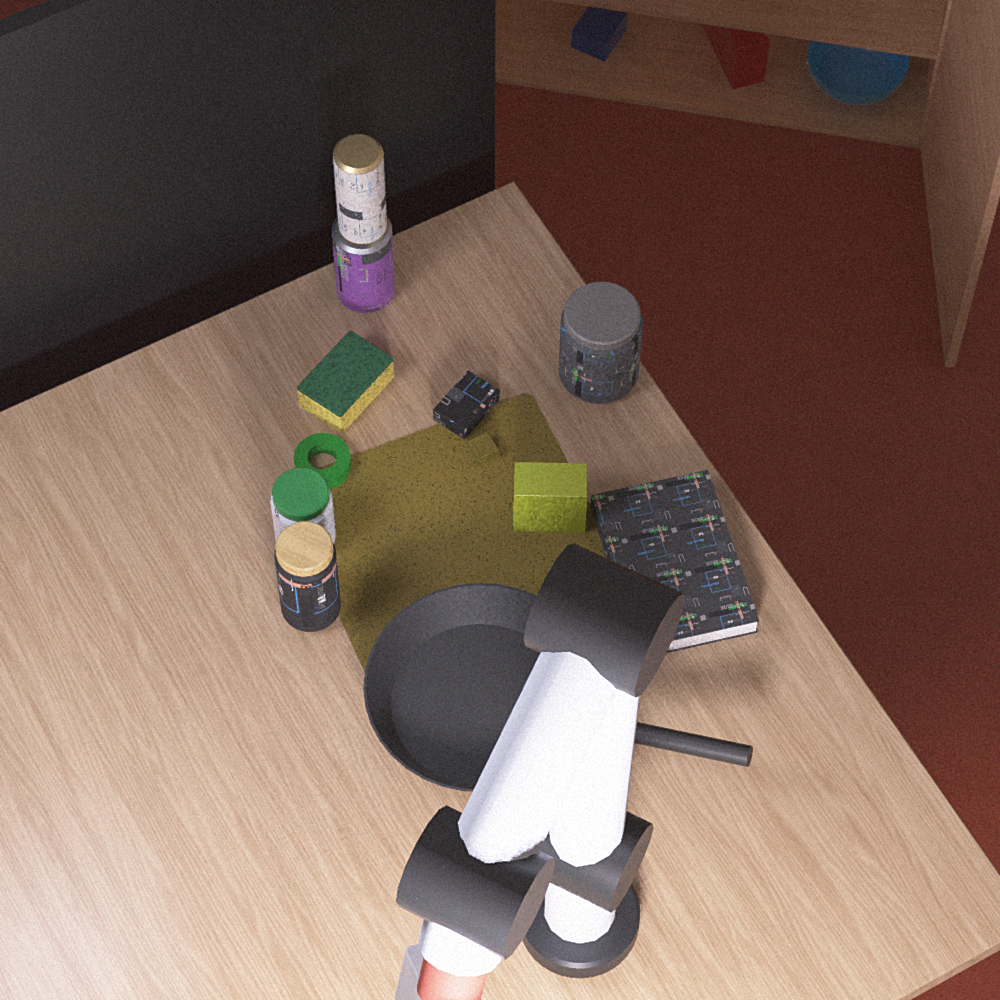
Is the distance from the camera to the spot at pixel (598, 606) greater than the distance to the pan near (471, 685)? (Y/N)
N
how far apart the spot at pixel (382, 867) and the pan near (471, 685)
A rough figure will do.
roughly 0.2 metres
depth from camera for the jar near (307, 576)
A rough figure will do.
roughly 2.8 metres
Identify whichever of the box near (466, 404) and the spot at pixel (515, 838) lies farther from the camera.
the box near (466, 404)
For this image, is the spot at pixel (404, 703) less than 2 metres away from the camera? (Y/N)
N
